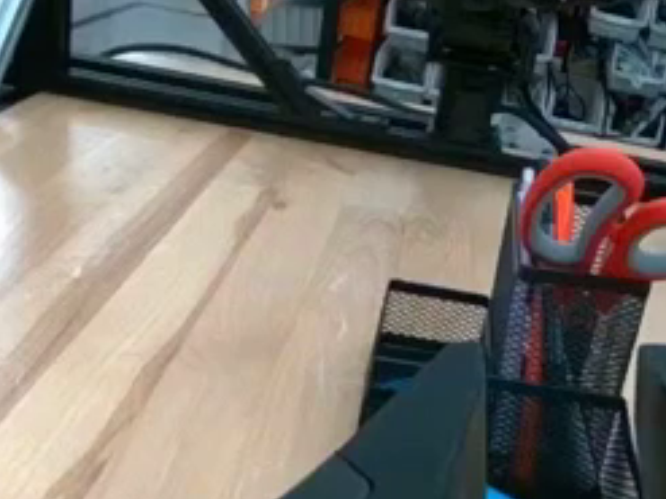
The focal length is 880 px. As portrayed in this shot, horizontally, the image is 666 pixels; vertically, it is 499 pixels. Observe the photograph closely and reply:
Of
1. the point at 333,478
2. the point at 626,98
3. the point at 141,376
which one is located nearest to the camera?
the point at 333,478

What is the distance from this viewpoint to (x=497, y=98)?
2.381 ft

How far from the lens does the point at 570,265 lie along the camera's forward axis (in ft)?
1.051

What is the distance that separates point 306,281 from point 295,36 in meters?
2.576

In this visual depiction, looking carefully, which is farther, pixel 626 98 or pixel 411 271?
pixel 626 98

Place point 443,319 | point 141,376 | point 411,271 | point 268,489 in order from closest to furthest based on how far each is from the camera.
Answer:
point 268,489, point 141,376, point 443,319, point 411,271

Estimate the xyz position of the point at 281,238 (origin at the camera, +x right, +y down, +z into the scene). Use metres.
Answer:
(-0.029, -0.007, 0.562)

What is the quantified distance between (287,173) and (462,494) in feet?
1.965

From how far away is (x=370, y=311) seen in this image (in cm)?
48.8

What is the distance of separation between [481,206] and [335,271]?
0.176 meters

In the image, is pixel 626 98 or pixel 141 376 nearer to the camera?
pixel 141 376

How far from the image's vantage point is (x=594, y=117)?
2.273 meters

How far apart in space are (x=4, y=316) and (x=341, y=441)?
0.580ft

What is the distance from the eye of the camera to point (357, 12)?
2.615 m

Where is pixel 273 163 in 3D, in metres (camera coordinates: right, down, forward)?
(-0.042, -0.067, 0.684)

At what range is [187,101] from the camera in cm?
75.4

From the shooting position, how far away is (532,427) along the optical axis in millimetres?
350

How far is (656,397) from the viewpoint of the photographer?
90 mm

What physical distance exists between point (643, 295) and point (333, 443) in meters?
0.147

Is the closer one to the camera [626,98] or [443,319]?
[443,319]

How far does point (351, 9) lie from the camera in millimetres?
2630

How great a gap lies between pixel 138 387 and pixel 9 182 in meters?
0.244

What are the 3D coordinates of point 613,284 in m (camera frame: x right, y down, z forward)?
(0.106, 0.013, 0.317)
